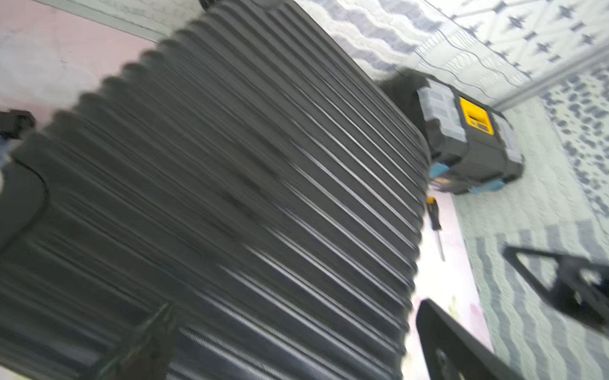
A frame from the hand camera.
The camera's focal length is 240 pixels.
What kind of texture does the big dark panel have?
Parallel raised ridges
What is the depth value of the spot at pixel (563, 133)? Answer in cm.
60.2 centimeters.
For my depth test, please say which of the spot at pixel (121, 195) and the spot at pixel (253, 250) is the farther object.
My answer is the spot at pixel (253, 250).
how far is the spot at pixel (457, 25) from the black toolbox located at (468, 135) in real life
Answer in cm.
Around 20.6 centimeters, point to point.
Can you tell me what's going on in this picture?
A large black ridged panel lies on a pale surface beside a black toolbox and a screwdriver, with patterned fabric behind them and dark gripper parts at the edges.
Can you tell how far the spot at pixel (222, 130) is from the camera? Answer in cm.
20.3 centimeters or so.
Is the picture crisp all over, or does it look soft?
Somewhat soft and blurry
